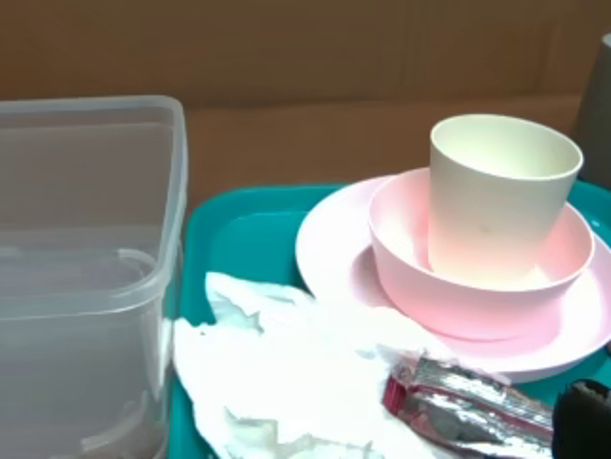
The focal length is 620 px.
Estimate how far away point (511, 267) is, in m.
0.332
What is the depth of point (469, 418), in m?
0.243
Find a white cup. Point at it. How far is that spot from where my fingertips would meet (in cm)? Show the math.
Where the fingertips would meet: pixel (256, 405), depth ≈ 9.5 cm
White cup: pixel (503, 159), depth ≈ 34.3 cm
Ahead = object depth - fingertip depth = 34.3 - 9.5 = 24.8 cm
Right of the fingertips ≈ 13.5 cm
Down from the fingertips ≈ -4.9 cm
Distance = √(ahead² + right² + down²) = √(24.8² + 13.5² + (-4.9)²) = 28.7 cm
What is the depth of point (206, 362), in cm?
29.2
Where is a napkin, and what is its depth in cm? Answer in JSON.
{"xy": [284, 368], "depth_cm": 29.1}
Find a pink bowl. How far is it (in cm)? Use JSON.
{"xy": [465, 311], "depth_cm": 30.4}
